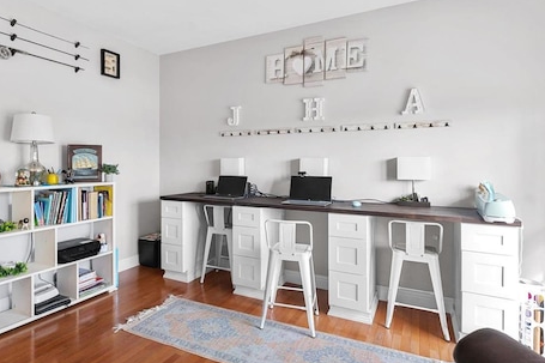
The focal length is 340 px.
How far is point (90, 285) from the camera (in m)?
3.23
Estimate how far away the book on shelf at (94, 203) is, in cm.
323.6
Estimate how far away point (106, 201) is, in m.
3.38
